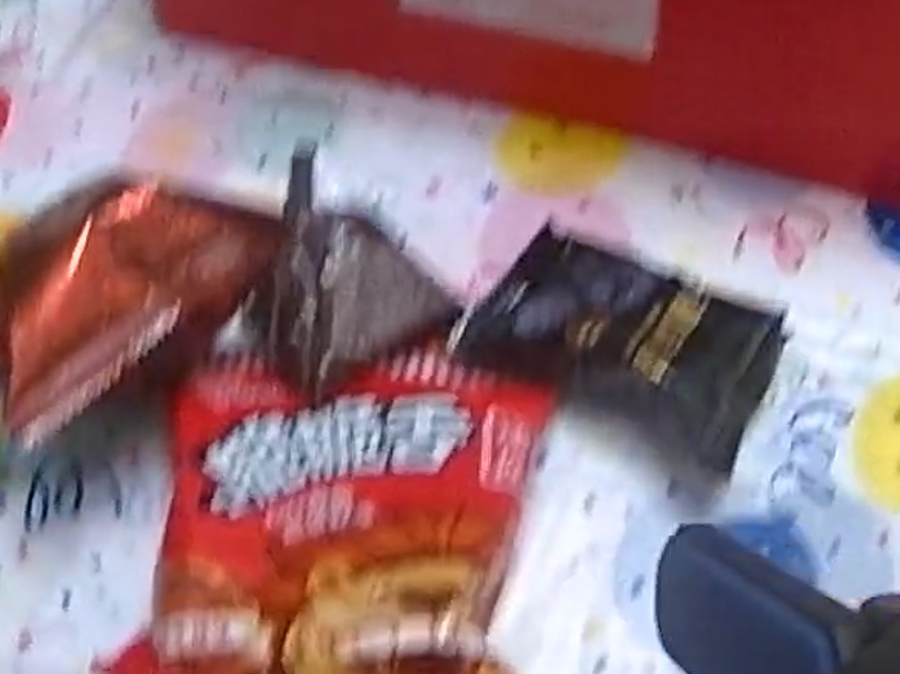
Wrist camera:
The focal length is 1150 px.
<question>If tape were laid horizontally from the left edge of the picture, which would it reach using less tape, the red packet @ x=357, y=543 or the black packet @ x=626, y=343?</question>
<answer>the red packet</answer>
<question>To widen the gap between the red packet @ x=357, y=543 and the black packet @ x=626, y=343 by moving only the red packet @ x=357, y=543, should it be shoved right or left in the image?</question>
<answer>left</answer>
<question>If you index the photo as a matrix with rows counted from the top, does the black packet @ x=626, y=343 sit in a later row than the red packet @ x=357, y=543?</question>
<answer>no</answer>
